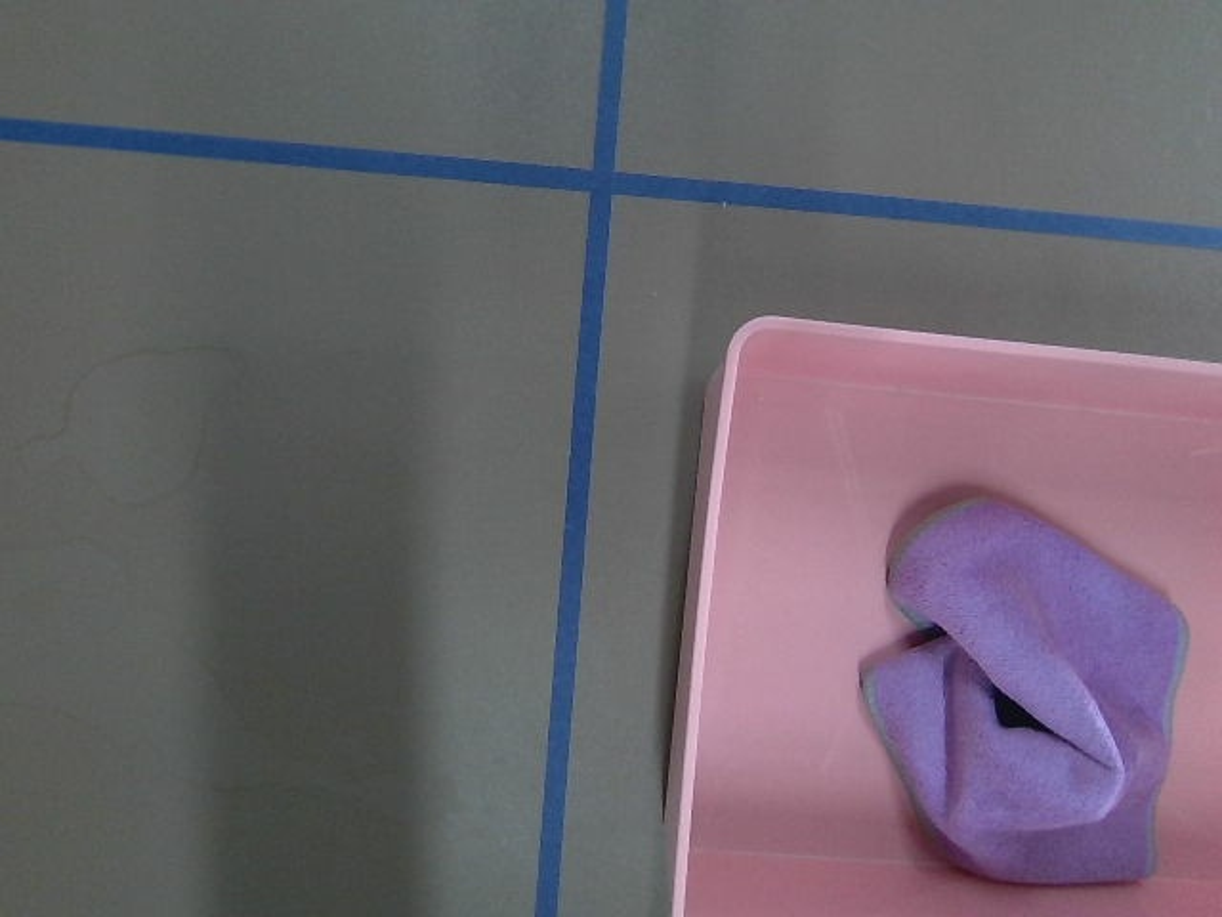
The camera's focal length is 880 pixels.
Would you mind estimating how wide the cloth is? (Unit: cm) A rough figure will do. Answer in JSON.
Answer: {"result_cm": 15}
Which is nearer to us in this shot, the pink tray or the cloth? Answer in JSON.
Answer: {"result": "cloth"}
